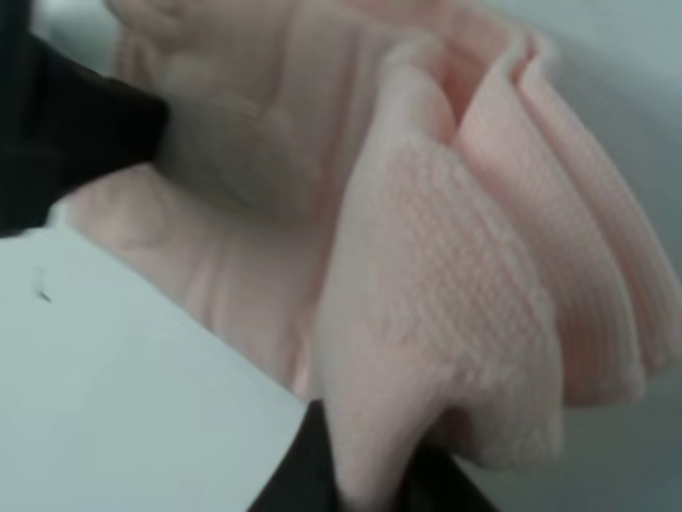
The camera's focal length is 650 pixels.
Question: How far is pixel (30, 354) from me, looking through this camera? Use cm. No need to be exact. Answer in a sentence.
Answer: The camera is 29cm from pixel (30, 354).

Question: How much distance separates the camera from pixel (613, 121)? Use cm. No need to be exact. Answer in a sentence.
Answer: The depth is 16cm.

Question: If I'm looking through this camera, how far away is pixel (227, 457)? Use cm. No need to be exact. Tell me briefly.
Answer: Roughly 24cm from the viewpoint.

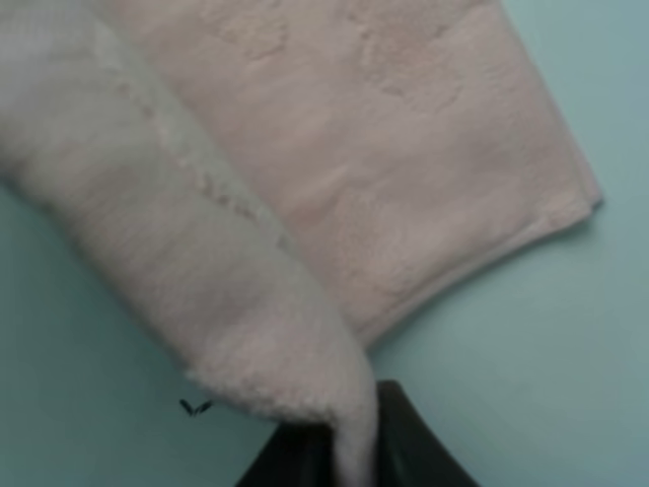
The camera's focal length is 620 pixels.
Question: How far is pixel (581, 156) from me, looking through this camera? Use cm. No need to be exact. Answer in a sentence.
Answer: The camera is 21cm from pixel (581, 156).

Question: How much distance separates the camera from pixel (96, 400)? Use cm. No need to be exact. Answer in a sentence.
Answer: The depth is 22cm.

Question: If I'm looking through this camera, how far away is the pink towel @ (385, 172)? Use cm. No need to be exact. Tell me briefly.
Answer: Roughly 20cm from the viewpoint.

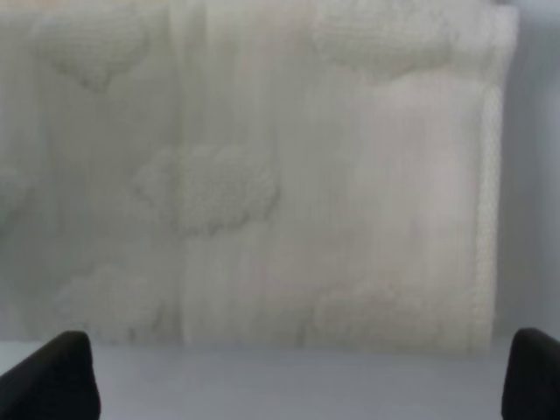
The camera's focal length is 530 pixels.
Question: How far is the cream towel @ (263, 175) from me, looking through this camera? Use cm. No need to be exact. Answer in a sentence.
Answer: The camera is 18cm from the cream towel @ (263, 175).

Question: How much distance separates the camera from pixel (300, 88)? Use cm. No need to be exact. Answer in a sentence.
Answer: The depth is 18cm.

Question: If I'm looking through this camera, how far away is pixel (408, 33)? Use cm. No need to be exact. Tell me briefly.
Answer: Roughly 17cm from the viewpoint.

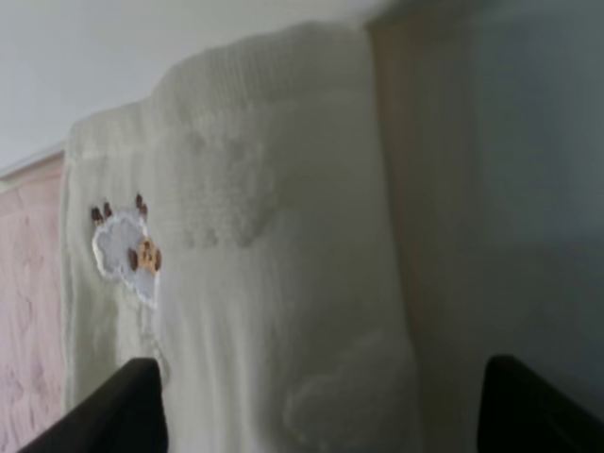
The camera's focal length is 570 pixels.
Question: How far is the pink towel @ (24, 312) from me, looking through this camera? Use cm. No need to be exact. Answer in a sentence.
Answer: The camera is 35cm from the pink towel @ (24, 312).

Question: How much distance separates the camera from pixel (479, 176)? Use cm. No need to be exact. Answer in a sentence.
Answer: The depth is 13cm.

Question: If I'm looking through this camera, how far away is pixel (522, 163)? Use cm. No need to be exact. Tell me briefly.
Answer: Roughly 12cm from the viewpoint.

